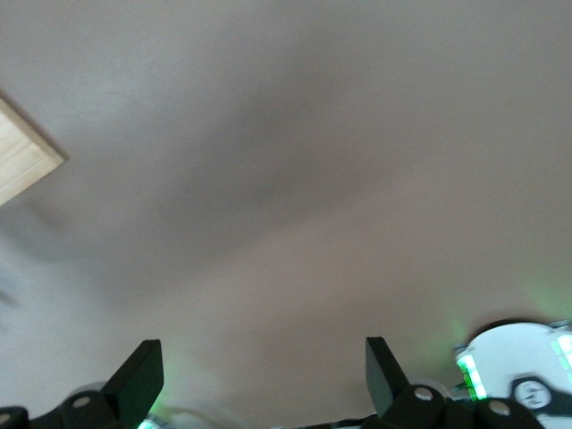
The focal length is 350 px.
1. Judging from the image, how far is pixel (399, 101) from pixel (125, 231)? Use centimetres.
Roughly 44.8 cm in a straight line.
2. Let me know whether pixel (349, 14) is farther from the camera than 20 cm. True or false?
true
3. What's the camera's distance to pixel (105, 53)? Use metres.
Roughly 0.384 m.
